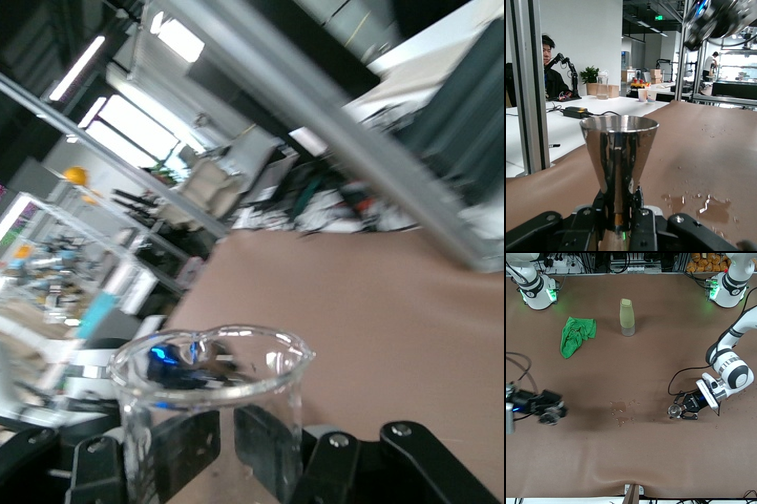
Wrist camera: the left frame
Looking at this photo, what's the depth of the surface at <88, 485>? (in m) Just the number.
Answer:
0.091
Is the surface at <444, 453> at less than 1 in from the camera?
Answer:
No.
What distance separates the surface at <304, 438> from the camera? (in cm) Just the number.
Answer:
11.7
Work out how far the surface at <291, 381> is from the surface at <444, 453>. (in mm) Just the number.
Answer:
39
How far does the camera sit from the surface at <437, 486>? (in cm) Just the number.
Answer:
8.2
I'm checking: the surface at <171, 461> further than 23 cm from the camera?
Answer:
No.
